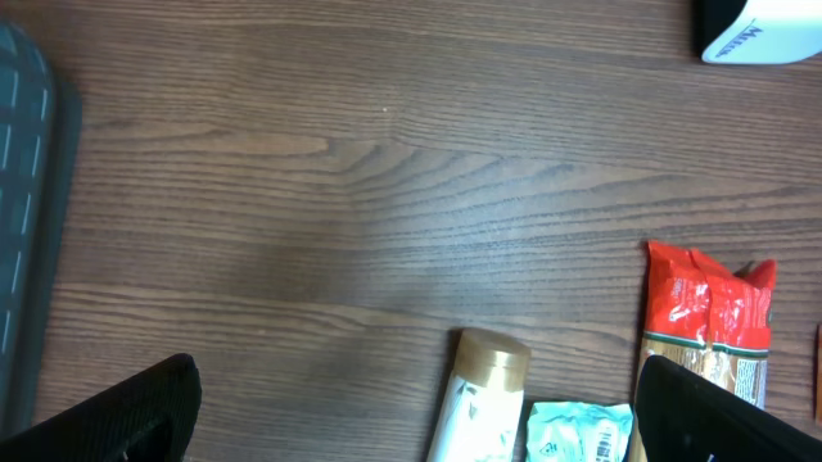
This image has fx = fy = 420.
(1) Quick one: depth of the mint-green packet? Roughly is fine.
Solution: 283 mm
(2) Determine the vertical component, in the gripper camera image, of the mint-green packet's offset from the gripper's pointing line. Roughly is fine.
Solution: 174 mm down
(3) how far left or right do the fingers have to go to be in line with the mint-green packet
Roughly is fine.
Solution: 114 mm right
